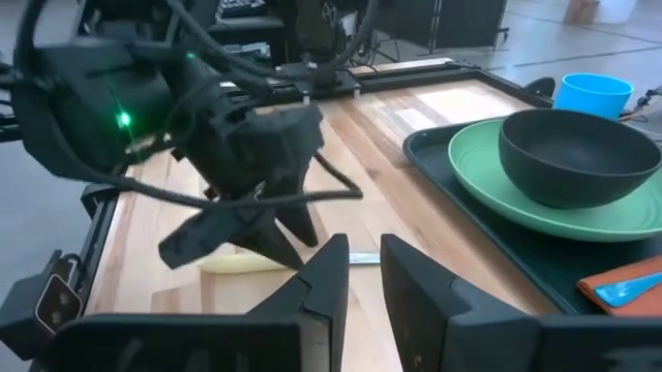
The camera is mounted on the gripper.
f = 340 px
Prompt: In the approach direction, what's the distance between the fingertips and the orange napkin near [644, 306]?
Response: 5.0 inches

Prompt: The orange napkin near [644, 306] sideways from the fingers: how far?
Response: right by 9.7 inches

Prompt: Measured only along the gripper's pointing direction, how far away from the fingertips is the spoon near [619, 292]?
Response: 5.5 inches

Prompt: The spoon near [619, 292], relative to the gripper: left side or right side?
Response: right

Prompt: side-to-side offset of the bowl near [577, 159] from fingertips
Response: right by 11.2 inches

Prompt: How far is the bowl near [577, 159] beyond where the jaws currently end, along the gripper axis?
Response: 11.5 inches

